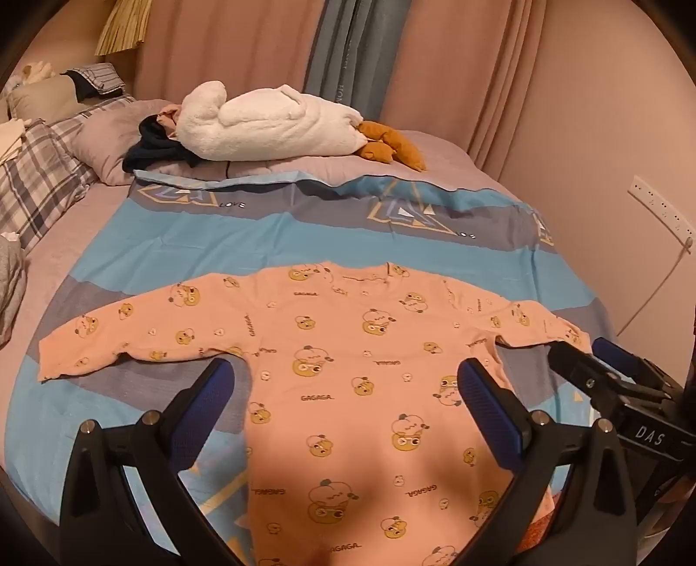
Pick the farther one: the surface at (142, 285) or the surface at (399, 190).
the surface at (399, 190)
Quick sanity check: the white plush toy at (270, 122) more than 0.24 metres out from the camera?
yes
How much farther into the scene does the surface at (423, 148) lie than the surface at (376, 228)?
approx. 0.492 metres
